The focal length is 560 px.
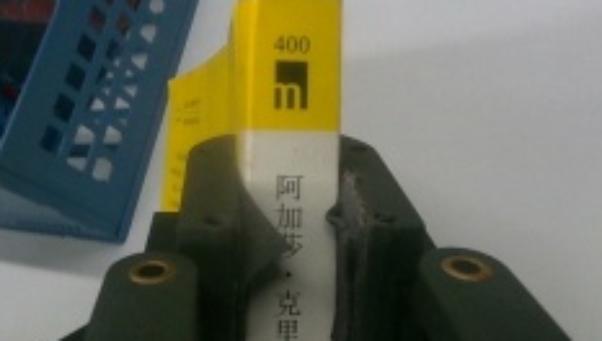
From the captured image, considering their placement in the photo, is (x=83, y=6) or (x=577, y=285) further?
(x=83, y=6)

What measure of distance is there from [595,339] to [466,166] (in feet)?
0.24

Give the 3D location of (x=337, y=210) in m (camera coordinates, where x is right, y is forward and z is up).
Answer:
(0.005, 0.090, -0.006)

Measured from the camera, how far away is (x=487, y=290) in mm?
70

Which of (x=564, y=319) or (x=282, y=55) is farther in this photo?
(x=564, y=319)

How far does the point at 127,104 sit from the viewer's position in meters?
0.31

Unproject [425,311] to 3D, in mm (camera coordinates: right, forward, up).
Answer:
(15, 72, -17)

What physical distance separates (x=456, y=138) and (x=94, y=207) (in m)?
0.18

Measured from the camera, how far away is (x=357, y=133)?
26.4 cm

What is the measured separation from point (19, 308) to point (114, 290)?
0.29m

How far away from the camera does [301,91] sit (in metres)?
0.09

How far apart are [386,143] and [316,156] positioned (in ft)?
0.57

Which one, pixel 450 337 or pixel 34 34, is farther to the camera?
pixel 34 34

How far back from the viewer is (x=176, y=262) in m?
0.07

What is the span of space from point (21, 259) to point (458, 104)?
0.26 m

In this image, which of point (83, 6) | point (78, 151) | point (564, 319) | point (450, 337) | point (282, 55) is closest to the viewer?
point (450, 337)

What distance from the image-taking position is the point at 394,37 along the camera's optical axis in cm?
27.7

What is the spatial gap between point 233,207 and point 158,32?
0.868 feet

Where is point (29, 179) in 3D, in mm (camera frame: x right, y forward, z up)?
(-123, 242, -4)

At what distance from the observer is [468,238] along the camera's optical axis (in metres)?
0.23

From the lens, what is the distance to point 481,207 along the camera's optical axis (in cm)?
22.9

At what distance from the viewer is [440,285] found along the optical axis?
0.07 meters

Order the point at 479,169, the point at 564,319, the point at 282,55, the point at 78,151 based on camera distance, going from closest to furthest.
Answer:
the point at 282,55, the point at 564,319, the point at 479,169, the point at 78,151
